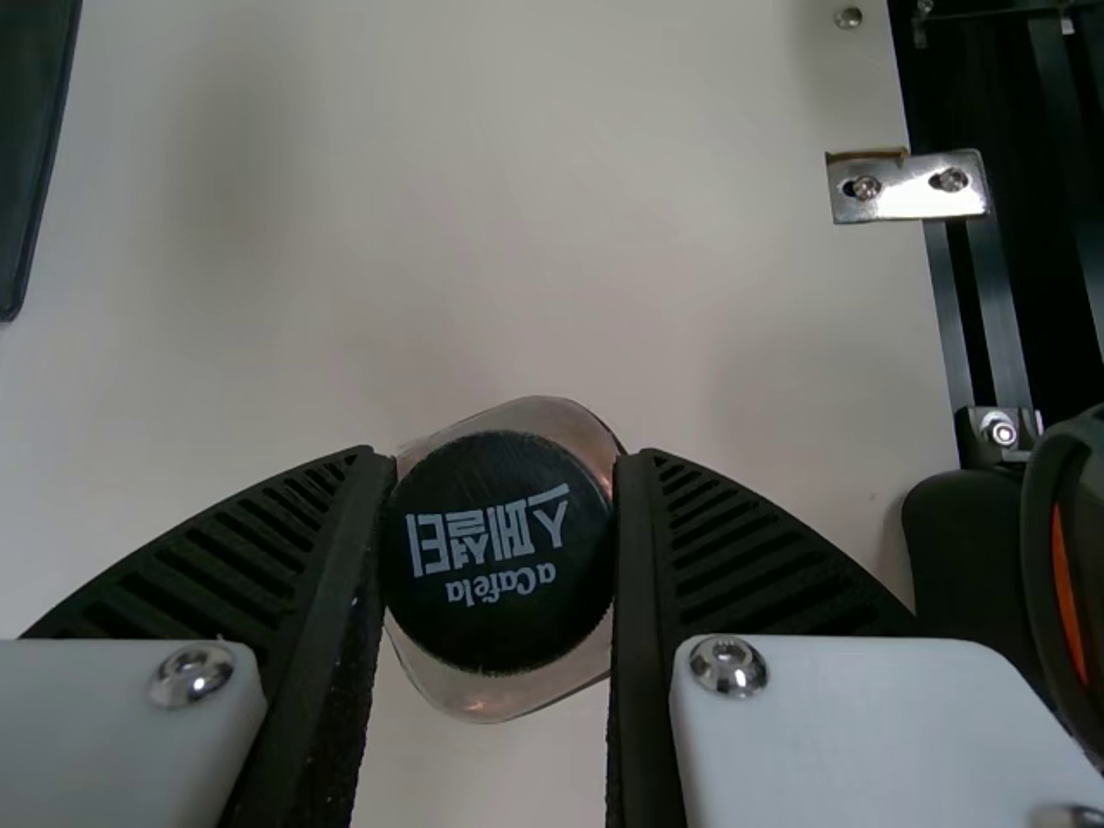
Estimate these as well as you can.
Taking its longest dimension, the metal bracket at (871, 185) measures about 71 millimeters.
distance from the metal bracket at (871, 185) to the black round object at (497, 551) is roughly 293 millimeters
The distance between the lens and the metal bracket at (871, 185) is 316 millimeters.
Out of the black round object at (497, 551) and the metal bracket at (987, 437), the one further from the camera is the metal bracket.
